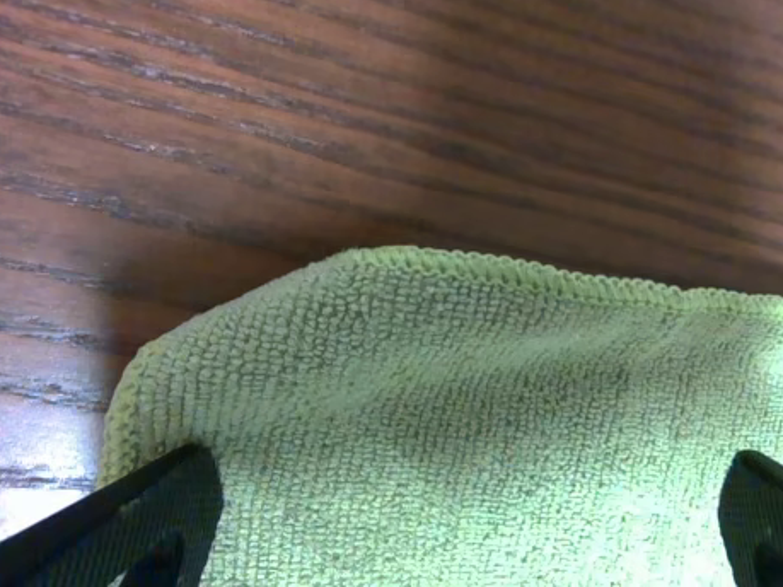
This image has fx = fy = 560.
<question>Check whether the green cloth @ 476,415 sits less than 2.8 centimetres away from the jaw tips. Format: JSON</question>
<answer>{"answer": true}</answer>
